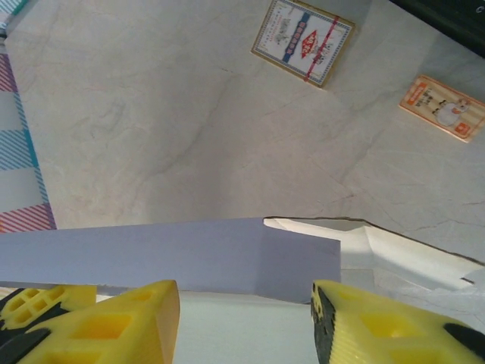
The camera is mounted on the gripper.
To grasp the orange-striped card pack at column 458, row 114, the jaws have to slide right.
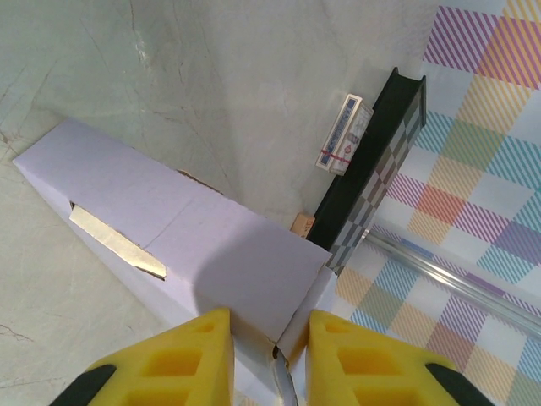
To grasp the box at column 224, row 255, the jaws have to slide left.
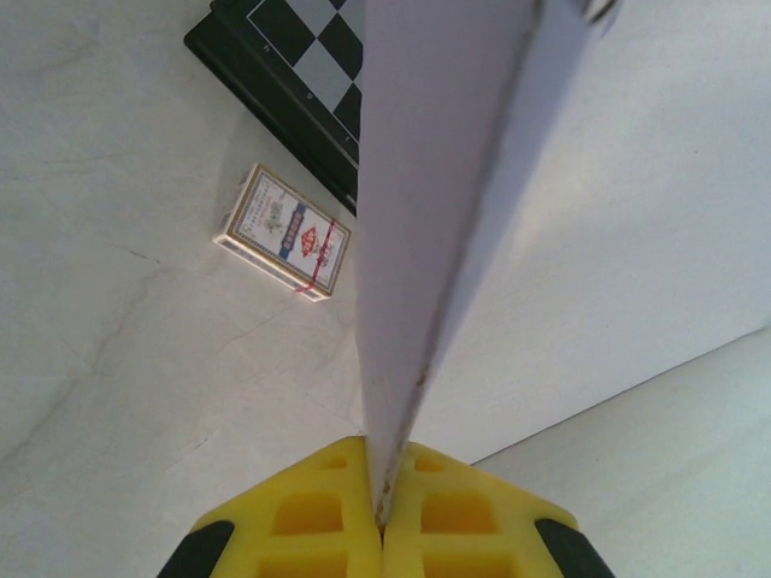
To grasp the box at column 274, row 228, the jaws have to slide left.
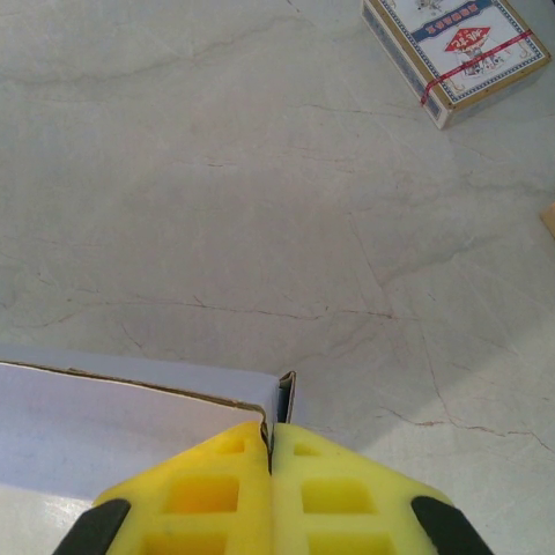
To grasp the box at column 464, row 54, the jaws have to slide right.
